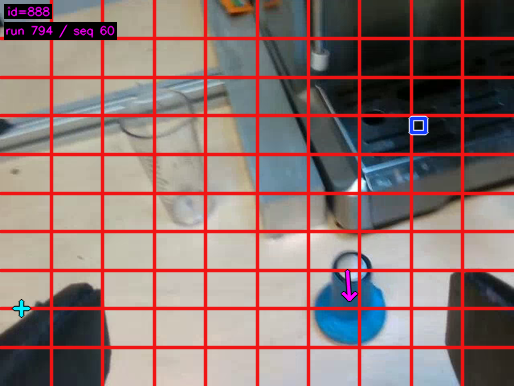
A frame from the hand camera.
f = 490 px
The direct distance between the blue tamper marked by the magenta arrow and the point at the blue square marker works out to 161 mm.
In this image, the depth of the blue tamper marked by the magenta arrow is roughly 309 mm.
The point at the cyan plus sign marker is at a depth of 390 mm.
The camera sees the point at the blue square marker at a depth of 387 mm.
